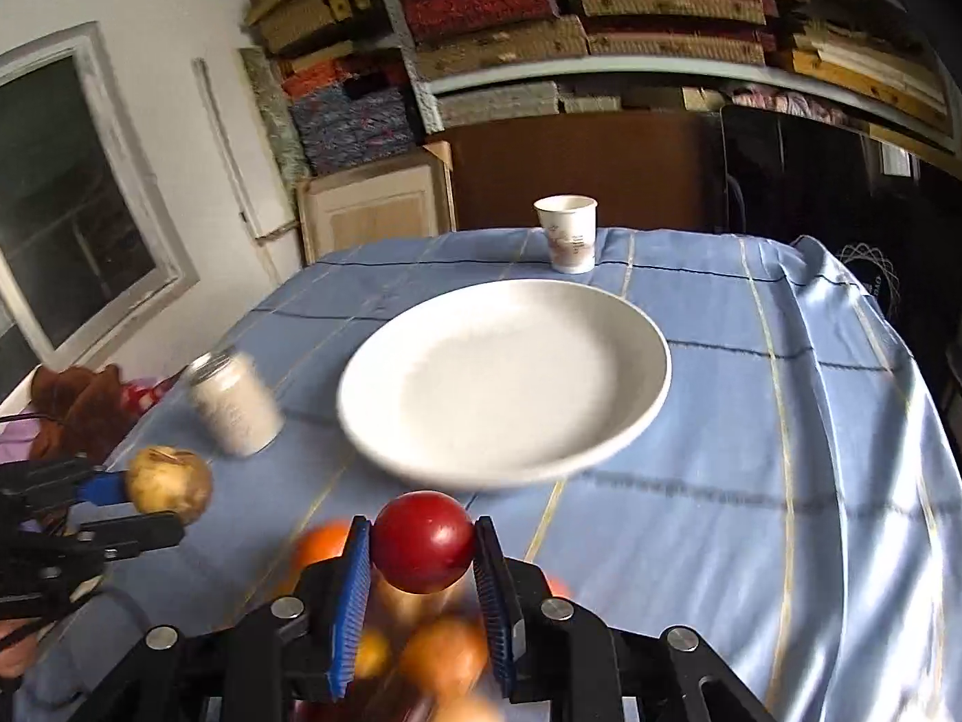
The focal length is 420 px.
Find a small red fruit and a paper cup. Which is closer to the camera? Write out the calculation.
Small red fruit: at (422, 535), depth ≈ 11.0 cm
Paper cup: at (567, 218), depth ≈ 41.3 cm
Compare the depths: 11.0 < 41.3
Answer: small red fruit
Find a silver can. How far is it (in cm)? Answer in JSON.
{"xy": [240, 410], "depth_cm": 33.5}
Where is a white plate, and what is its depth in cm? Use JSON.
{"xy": [510, 383], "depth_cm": 33.6}
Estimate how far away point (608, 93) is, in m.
0.904
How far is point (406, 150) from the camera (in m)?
1.295
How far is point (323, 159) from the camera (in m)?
1.469
